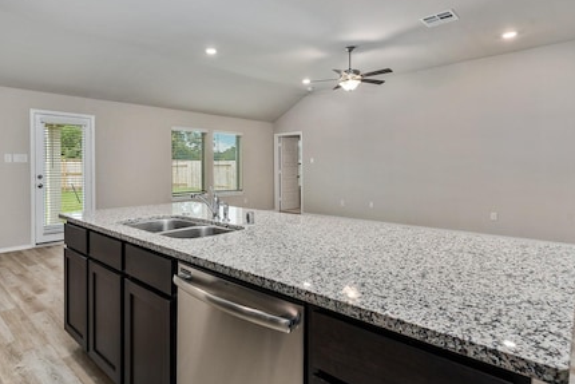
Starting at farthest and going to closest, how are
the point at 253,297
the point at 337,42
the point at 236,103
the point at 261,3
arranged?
1. the point at 236,103
2. the point at 337,42
3. the point at 261,3
4. the point at 253,297

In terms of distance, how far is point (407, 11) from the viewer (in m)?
3.69

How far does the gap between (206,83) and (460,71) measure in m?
4.32

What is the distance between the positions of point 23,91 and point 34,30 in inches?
53.9

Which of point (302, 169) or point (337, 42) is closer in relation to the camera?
point (337, 42)

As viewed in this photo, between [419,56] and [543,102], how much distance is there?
6.02ft

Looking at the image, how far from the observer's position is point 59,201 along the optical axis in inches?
204

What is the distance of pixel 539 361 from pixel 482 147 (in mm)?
5984

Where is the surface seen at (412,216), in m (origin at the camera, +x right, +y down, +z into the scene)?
(2.24, 0.41, 6.68)

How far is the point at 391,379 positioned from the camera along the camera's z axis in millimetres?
817

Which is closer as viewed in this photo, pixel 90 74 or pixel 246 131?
pixel 90 74

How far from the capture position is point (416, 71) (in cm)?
639

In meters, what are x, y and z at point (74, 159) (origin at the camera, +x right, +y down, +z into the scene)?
(-3.46, -0.53, 5.32)

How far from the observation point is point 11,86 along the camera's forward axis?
14.8ft

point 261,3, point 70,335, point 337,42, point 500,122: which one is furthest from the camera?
point 500,122

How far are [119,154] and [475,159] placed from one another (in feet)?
19.8

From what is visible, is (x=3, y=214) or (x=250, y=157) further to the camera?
(x=250, y=157)

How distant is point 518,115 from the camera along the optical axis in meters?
5.54

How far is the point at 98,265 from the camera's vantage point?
6.16ft

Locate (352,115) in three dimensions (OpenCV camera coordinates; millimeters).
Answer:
(1309, -1615, 7334)

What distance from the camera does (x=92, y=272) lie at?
1.93 m

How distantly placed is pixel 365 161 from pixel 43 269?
18.8ft

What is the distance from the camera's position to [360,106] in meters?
7.18
